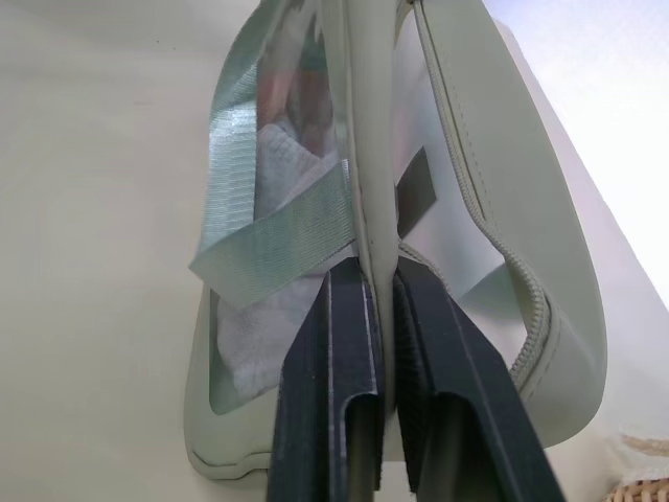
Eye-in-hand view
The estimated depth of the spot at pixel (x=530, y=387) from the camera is 84 mm.
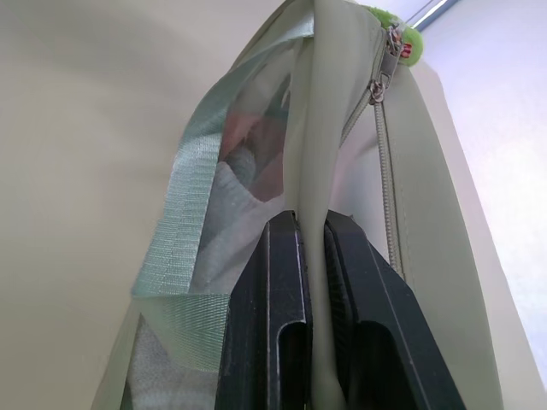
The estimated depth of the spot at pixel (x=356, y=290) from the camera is 62 mm.
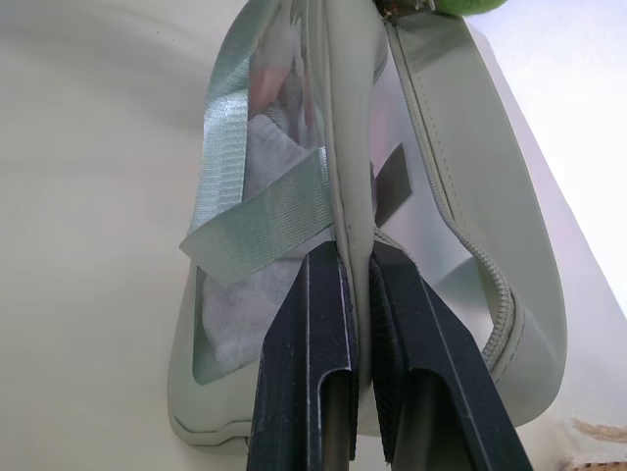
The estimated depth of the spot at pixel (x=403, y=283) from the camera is 71 mm.
